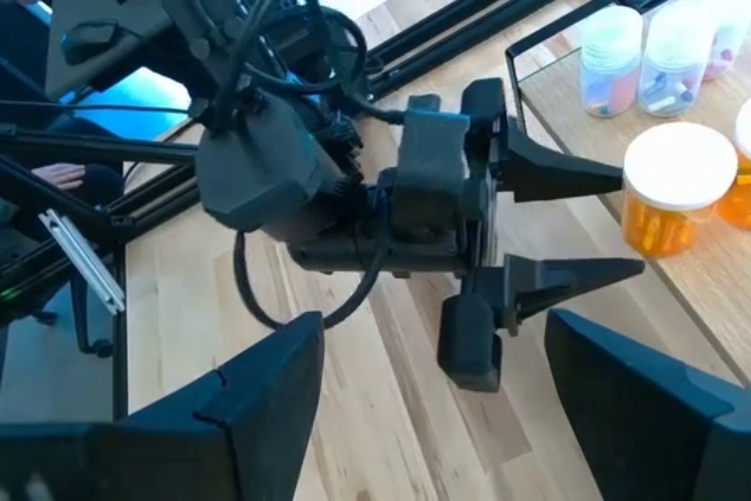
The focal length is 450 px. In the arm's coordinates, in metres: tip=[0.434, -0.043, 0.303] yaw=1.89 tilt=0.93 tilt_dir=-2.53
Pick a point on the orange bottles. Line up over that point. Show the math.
Orange bottles: at (676, 188)
Going straight down, the gripper lands at: (548, 456)
Error right in the image ≈ 0.086 m
Error up in the image ≈ 0.089 m
Image right, in the arm's axes = (cos(yaw), sin(yaw)) = (cos(1.89), sin(1.89)) = (-0.314, 0.949)
Image up, in the arm's axes = (-sin(yaw), cos(yaw)) = (-0.949, -0.314)
Move = error right · image right + error up · image up = 0.086 · (-0.314, 0.949) + 0.089 · (-0.949, -0.314) = (-0.111, 0.054) m
Goal = tip + move = (0.434, -0.043) + (-0.111, 0.054) = (0.323, 0.011) m
Distance to move = √((-0.111)² + 0.054²) = 0.123 m
Lined up to begin with (within 0.02 m)? 0.123 ≥ 0.02, so no
